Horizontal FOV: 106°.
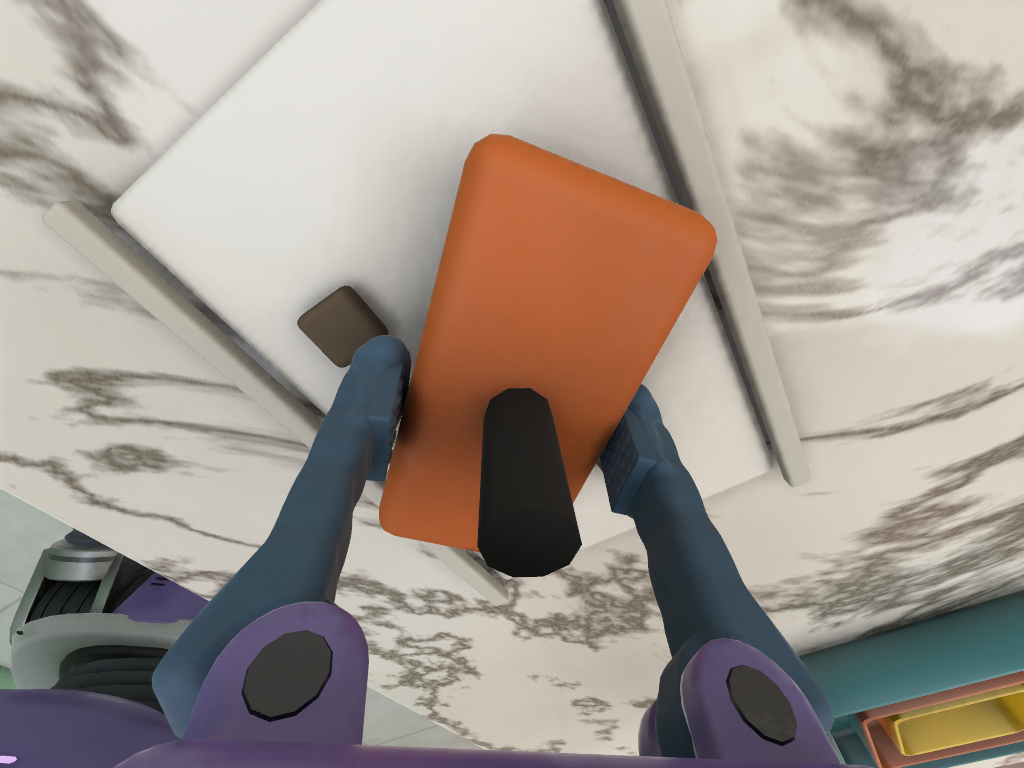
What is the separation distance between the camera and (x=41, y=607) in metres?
0.619

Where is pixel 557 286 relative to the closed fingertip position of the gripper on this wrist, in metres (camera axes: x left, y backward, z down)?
(-0.013, 0.041, -0.029)

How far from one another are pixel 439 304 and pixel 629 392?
0.058 m

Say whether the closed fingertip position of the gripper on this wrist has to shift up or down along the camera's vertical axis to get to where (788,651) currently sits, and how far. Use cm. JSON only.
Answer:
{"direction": "down", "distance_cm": 4.1}

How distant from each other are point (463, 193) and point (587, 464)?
0.278 feet

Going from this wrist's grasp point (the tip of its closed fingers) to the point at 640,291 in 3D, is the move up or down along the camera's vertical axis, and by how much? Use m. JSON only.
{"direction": "up", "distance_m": 0.028}

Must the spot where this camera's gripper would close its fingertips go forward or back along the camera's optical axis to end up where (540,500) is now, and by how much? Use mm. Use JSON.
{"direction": "back", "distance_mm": 64}

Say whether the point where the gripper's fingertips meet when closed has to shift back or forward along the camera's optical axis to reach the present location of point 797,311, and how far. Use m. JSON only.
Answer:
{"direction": "forward", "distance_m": 0.023}

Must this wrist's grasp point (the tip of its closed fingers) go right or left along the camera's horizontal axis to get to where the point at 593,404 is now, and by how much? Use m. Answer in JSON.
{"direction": "right", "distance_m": 0.025}

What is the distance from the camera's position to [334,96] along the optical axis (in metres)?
0.110

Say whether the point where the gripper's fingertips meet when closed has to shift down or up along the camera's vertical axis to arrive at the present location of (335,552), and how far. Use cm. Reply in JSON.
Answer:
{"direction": "down", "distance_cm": 2.4}

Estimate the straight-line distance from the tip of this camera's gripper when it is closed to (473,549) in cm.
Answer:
5.7

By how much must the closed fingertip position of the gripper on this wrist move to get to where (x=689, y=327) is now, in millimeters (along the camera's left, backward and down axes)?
(-70, -14, -27)

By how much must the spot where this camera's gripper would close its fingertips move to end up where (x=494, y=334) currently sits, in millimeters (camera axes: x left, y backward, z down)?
(3, 36, -18)

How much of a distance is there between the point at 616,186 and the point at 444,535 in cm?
11.8

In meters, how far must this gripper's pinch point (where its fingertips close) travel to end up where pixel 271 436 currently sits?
0.121

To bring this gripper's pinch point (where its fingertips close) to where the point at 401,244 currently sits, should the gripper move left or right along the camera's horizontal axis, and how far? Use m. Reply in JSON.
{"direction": "left", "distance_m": 0.036}

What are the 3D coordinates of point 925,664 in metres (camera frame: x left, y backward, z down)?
(-0.282, -0.265, 0.191)

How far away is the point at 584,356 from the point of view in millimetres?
104

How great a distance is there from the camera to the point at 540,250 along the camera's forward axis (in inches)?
3.56
